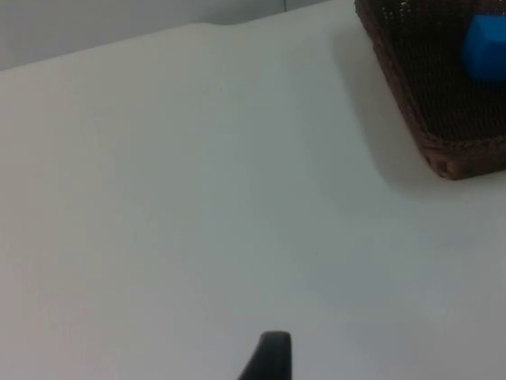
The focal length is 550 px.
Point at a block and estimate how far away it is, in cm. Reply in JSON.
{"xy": [495, 49], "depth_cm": 57.7}
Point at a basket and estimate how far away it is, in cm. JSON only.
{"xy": [469, 162], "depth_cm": 48.9}
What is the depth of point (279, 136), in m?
0.586
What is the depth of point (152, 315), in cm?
45.0
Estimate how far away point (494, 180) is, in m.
0.538
